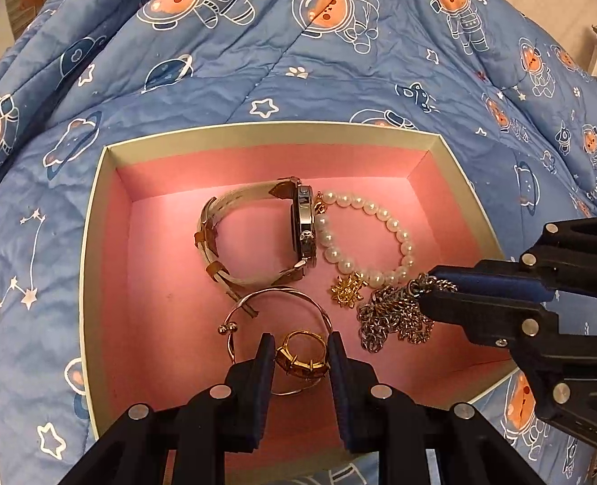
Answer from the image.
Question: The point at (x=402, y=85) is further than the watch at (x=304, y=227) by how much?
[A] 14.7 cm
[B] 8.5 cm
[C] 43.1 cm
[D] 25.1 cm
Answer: [A] 14.7 cm

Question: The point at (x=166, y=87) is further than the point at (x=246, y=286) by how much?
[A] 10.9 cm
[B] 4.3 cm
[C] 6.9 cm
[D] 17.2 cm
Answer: [C] 6.9 cm

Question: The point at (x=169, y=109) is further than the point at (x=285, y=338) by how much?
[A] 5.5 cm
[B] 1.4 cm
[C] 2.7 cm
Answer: [A] 5.5 cm

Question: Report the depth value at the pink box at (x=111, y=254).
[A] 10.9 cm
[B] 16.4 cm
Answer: [A] 10.9 cm

